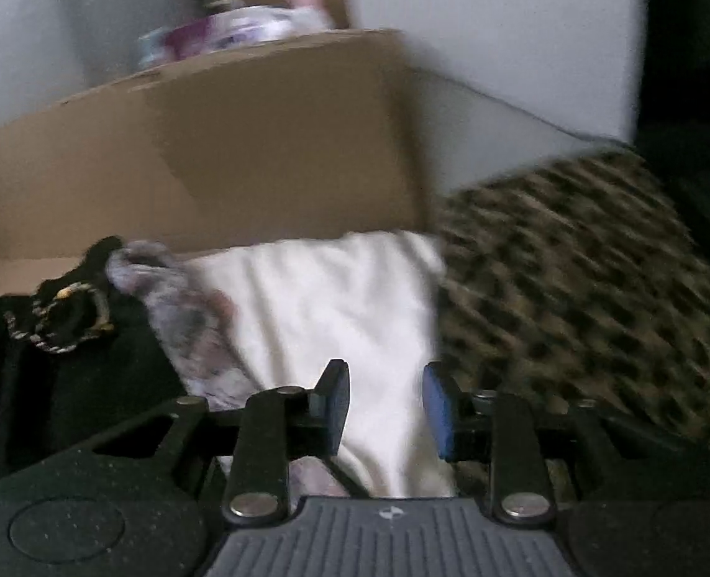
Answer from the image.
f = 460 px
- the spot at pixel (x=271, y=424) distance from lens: 8.3 centimetres
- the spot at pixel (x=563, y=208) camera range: 30.8 centimetres
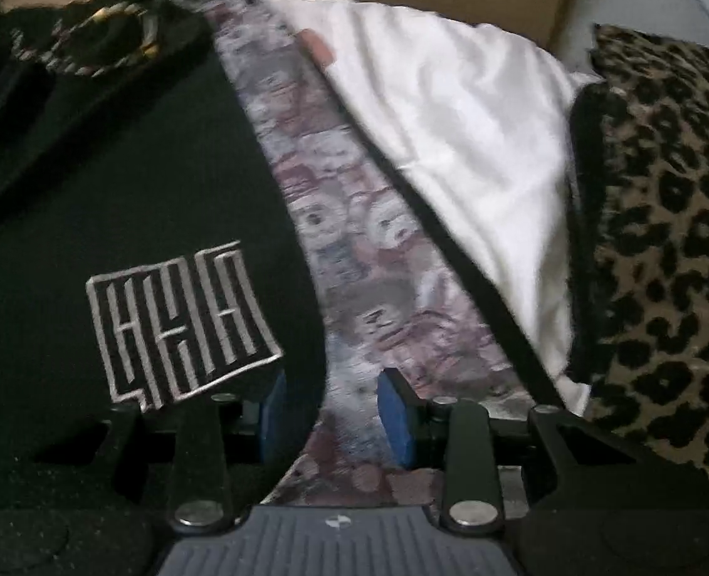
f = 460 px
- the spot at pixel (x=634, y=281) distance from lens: 18.8 centimetres
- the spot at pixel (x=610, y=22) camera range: 29.9 centimetres
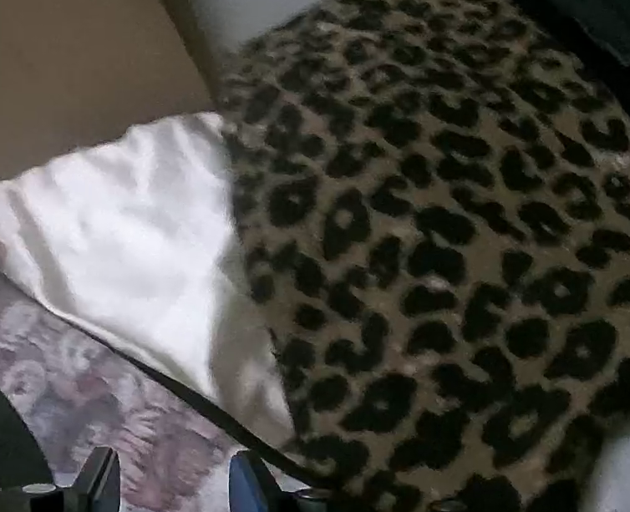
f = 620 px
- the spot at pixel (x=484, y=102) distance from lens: 28.7 centimetres
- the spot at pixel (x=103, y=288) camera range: 35.2 centimetres
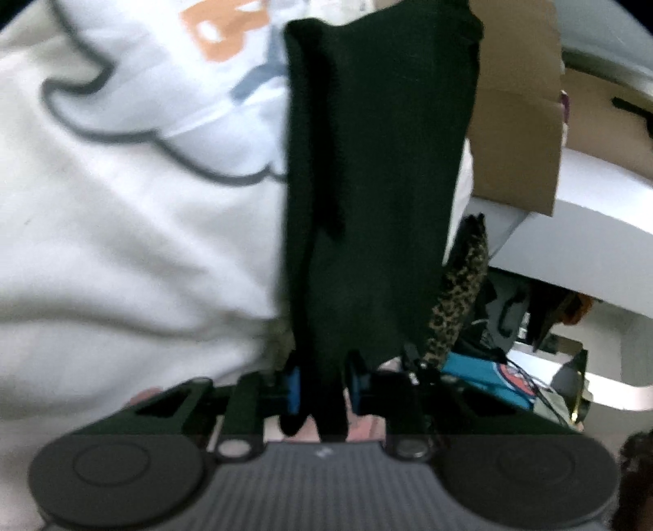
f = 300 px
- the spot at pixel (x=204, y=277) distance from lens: 10.4 centimetres
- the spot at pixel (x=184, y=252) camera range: 9.5 centimetres
